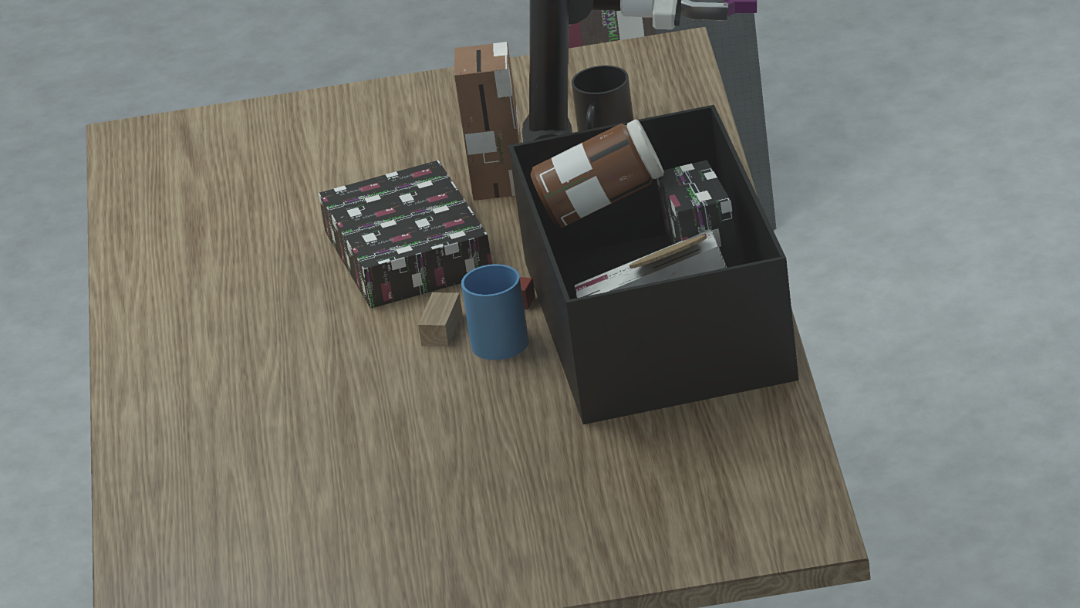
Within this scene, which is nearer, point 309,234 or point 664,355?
point 664,355

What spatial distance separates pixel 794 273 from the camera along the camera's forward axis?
6287 millimetres

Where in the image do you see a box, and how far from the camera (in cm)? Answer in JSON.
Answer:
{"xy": [697, 207], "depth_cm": 462.7}

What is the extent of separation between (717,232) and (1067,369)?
1.456 m

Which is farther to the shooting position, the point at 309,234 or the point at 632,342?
the point at 309,234

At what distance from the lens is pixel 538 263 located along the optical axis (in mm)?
4708

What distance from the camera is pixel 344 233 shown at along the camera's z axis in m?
4.870

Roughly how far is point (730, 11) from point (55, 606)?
1.570 meters

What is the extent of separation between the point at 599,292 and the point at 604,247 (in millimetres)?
302

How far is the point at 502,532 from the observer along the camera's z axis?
4.392m

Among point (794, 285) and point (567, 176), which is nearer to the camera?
point (567, 176)

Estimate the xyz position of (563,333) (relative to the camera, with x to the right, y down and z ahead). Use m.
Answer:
(0.028, 0.035, 4.569)

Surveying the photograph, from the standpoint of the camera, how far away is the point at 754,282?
449.6 cm

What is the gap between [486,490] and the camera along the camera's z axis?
14.651ft

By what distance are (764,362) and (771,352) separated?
1.4cm

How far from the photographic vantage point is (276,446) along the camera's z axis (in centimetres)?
459.4

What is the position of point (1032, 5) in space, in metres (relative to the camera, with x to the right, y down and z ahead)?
(0.877, -0.531, 6.941)

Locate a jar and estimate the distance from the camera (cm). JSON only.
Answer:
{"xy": [596, 173], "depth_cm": 467.4}

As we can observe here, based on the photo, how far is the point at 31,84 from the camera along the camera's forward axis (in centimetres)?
714.6
